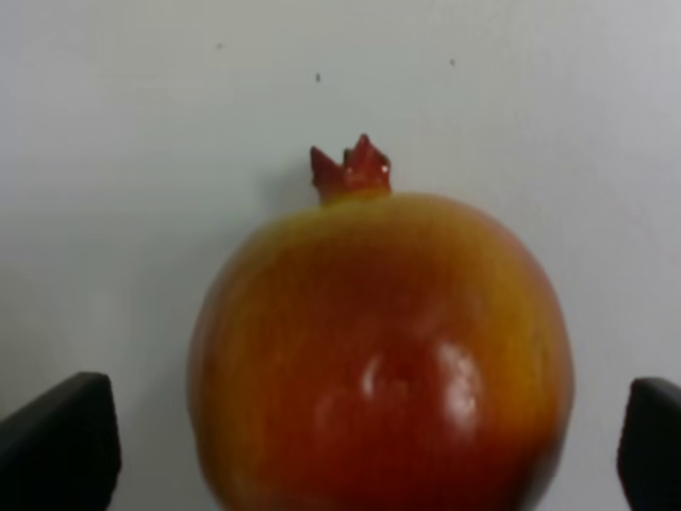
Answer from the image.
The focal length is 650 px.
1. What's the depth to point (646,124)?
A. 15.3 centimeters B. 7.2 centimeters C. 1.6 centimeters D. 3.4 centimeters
A
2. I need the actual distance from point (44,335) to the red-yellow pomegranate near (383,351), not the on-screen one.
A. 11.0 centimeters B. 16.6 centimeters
A
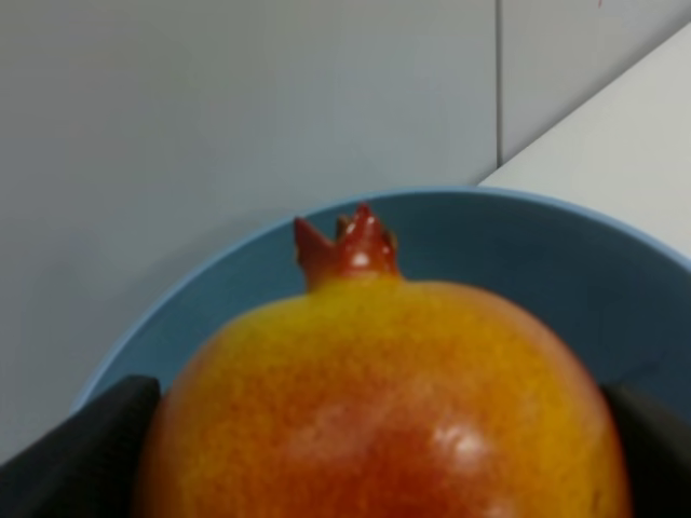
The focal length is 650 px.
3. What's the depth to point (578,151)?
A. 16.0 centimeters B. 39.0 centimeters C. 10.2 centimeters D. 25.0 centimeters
B
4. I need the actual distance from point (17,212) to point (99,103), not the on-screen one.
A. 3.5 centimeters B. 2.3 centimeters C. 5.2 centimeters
C
